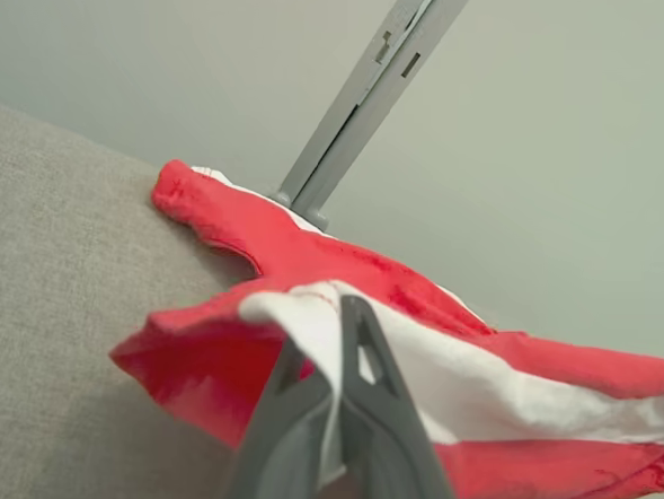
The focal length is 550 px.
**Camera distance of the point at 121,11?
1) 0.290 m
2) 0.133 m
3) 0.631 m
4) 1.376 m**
3) 0.631 m

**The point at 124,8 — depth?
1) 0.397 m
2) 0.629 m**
2) 0.629 m

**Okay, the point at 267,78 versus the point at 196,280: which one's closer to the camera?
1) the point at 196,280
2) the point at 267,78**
1) the point at 196,280

